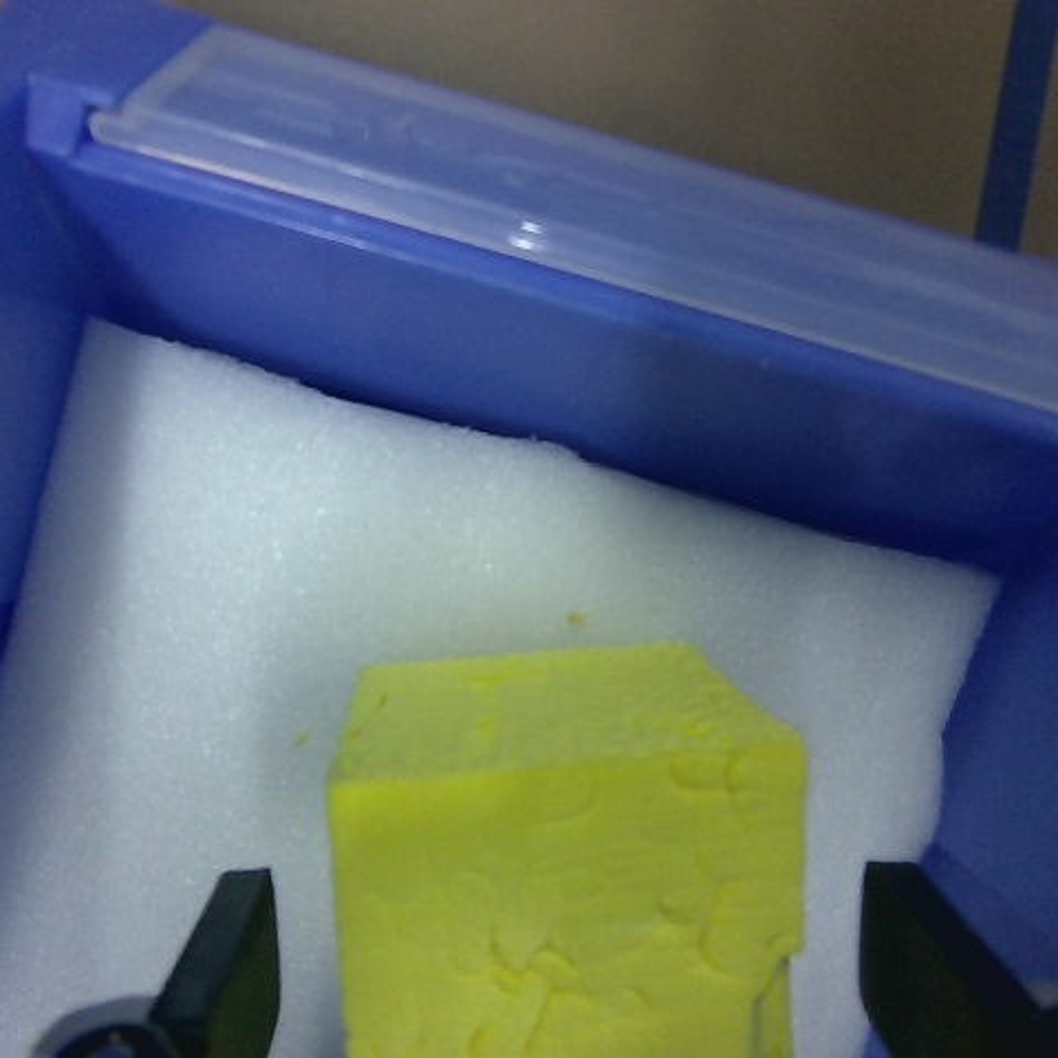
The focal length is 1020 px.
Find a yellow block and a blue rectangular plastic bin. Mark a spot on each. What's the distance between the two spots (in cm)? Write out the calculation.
Yellow block: at (567, 827), depth ≈ 12.5 cm
Blue rectangular plastic bin: at (411, 247), depth ≈ 14.1 cm
Gap across the image ≈ 7.8 cm
Depth gap = 14.1 − 12.5 = 1.6 cm
Distance = √(gap across the image² + depth gap²) = √(7.8² + 1.6²) = 8.0 cm
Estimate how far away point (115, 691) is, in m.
0.18
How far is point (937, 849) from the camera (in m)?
0.19
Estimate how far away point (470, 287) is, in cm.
14.5
